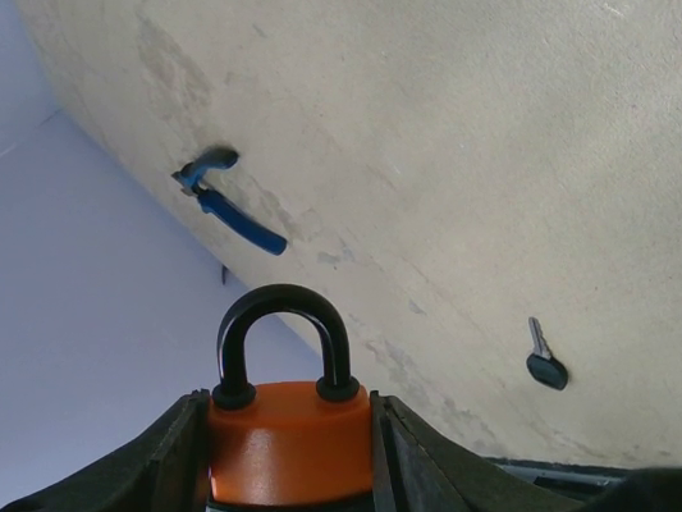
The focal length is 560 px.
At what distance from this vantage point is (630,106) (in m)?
0.206

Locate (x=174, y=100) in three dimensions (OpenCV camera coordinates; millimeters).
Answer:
(-143, -133, 473)

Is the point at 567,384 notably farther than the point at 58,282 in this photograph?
No

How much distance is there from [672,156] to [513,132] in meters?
0.063

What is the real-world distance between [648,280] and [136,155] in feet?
1.944

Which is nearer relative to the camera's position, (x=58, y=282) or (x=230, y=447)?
(x=230, y=447)

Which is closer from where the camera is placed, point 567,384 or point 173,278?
point 567,384

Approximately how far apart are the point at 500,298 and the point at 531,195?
9.9cm

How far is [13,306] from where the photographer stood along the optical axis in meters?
0.710

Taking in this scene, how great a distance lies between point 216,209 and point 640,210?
40.5 cm

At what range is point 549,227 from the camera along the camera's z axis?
27.7cm

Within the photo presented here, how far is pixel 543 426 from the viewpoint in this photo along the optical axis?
43.9cm

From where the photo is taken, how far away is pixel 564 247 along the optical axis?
27.9 centimetres

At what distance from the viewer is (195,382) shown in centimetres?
73.9

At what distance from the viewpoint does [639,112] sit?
0.205 metres

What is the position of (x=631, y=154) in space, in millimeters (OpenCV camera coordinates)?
(109, -38, 219)

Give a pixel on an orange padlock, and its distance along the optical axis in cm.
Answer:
(289, 442), 13.3 cm

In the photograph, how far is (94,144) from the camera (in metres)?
0.799
